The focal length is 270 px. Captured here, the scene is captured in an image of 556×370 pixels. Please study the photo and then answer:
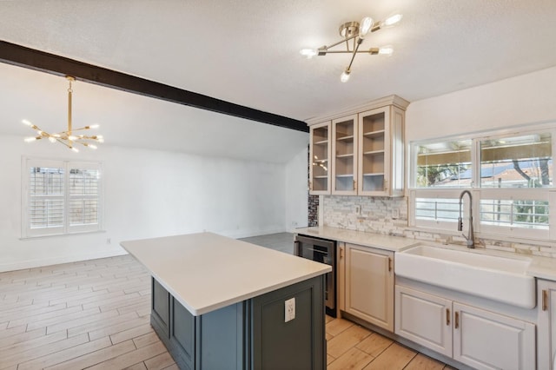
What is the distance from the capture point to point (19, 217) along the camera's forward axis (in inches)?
189

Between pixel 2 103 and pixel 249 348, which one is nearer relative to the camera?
pixel 249 348

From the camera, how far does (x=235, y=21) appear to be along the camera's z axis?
1597 millimetres

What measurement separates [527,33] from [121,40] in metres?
2.66

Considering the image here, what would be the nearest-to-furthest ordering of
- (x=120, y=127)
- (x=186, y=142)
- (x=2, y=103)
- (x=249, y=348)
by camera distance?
1. (x=249, y=348)
2. (x=2, y=103)
3. (x=120, y=127)
4. (x=186, y=142)

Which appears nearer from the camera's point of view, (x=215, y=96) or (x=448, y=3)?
(x=448, y=3)

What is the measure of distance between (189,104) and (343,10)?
99.0 inches

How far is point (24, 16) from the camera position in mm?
1589

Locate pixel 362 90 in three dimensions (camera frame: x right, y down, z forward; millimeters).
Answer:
(844, -939, 2645)

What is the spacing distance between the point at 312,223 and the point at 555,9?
6856 mm

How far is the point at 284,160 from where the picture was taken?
867 cm

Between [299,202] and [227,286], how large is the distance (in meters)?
7.13

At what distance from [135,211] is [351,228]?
16.2 feet

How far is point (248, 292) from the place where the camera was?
135cm

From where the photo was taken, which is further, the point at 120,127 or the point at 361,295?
the point at 120,127

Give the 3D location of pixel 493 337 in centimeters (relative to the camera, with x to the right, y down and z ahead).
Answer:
(153, 108, 188)

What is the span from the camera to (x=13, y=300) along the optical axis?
341 centimetres

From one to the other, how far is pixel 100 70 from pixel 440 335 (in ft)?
13.2

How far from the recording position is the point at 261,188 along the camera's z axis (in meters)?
8.30

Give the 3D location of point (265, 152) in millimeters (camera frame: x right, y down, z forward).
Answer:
(-367, -948, 7723)

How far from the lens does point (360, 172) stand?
9.93 feet

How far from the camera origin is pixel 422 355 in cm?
227

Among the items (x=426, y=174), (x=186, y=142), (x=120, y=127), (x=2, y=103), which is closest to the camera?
(x=426, y=174)
